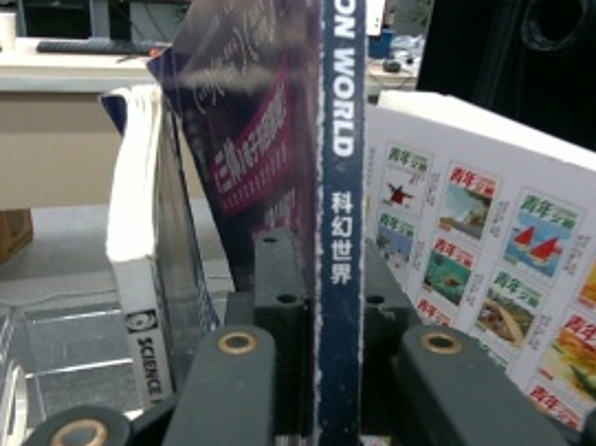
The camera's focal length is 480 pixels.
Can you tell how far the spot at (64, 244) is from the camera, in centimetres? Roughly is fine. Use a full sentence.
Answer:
In this image, the depth of the spot at (64, 244) is roughly 181 cm.
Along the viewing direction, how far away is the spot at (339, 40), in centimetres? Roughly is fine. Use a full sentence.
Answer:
Judging by eye, the spot at (339, 40) is 7 cm from the camera.
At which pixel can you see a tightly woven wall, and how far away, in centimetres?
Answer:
I can't see the tightly woven wall here.
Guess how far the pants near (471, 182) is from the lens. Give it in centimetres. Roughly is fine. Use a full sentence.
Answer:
I can't tell, because I don't see any pants.
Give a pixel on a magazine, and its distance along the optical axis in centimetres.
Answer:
(341, 190), 7 cm
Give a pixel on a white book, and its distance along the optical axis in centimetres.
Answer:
(546, 266), 19 cm
